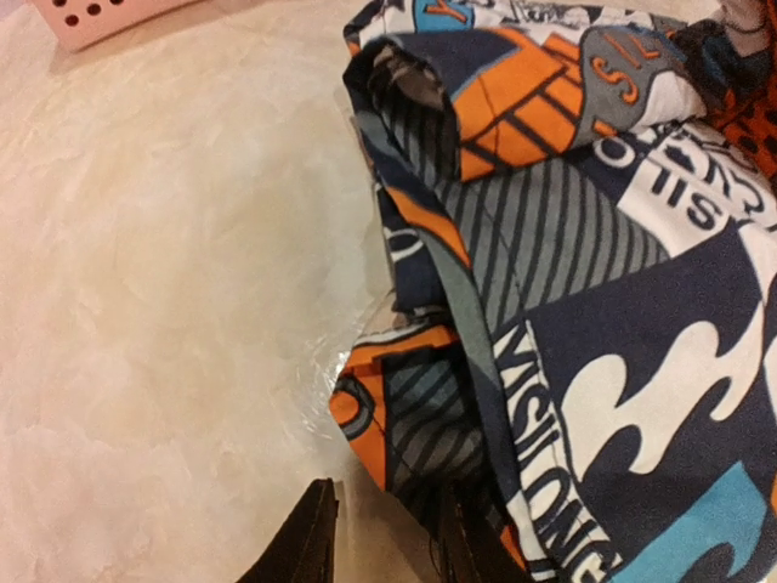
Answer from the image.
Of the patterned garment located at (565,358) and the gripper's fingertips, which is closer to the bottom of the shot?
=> The gripper's fingertips
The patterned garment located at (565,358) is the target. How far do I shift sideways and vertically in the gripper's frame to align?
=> 4.1 centimeters right / 3.4 centimeters up
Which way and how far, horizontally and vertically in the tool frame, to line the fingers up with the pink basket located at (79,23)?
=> 17.2 centimeters left / 15.5 centimeters up
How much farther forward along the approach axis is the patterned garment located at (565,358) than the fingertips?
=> 1.1 centimeters
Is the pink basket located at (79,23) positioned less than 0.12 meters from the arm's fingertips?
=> No
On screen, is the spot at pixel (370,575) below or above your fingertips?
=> Below
